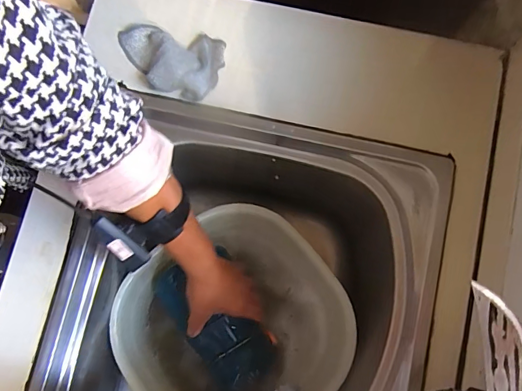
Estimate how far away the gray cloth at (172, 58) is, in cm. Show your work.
Edges: (118, 43), (224, 62)
True span ≈ 13.5 cm
Span in pixels = √((224 − 118)² + (62 − 43)²) = 108 px
Focal length ≈ 400 px
Distance = focal length × true span / span in pixels = 400 × 13.5 / 108 = 50.0 cm
